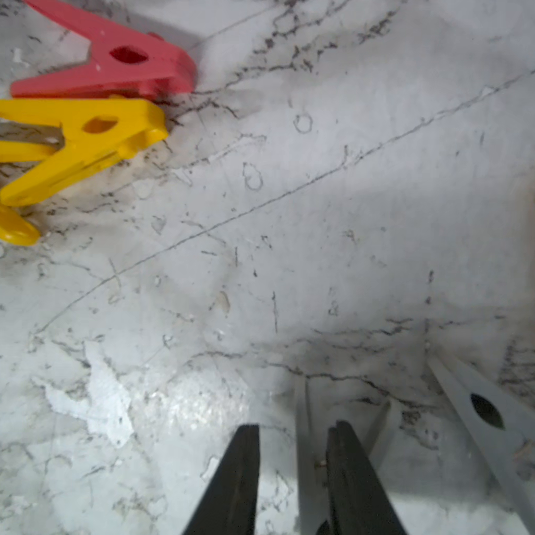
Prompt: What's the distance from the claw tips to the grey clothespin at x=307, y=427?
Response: 0.6in away.

